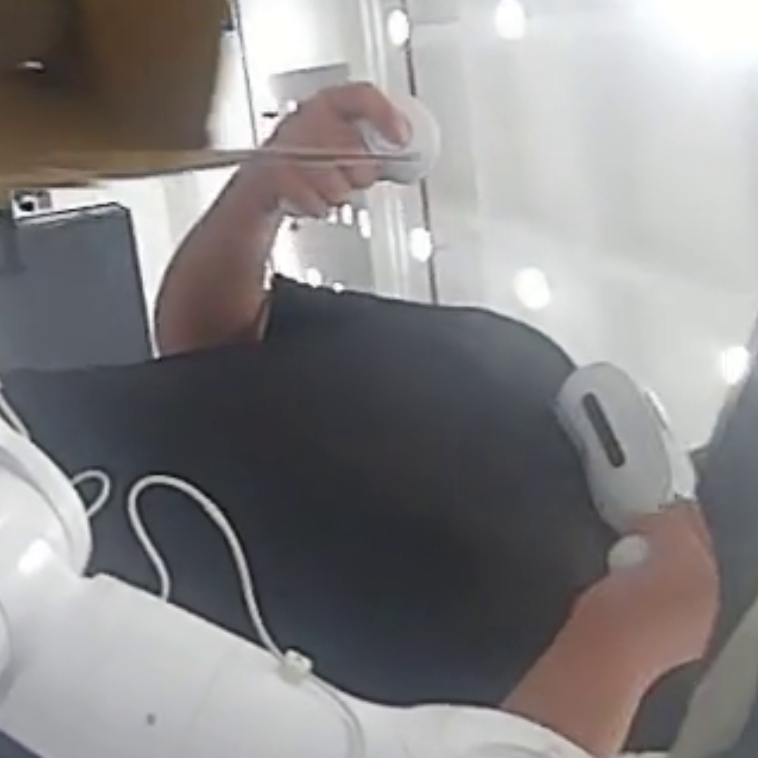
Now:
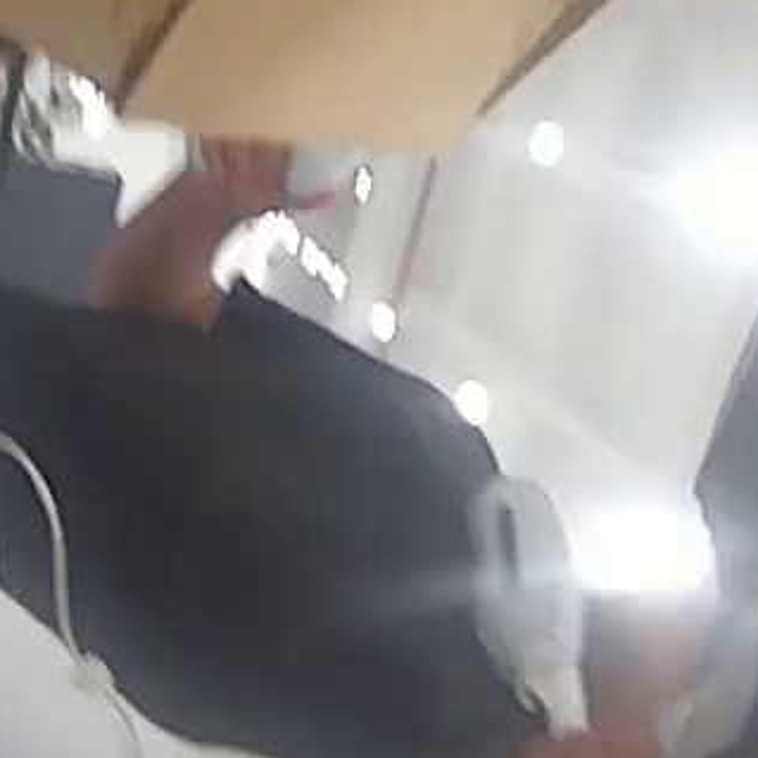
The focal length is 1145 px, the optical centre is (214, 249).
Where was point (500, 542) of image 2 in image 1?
[595, 429]
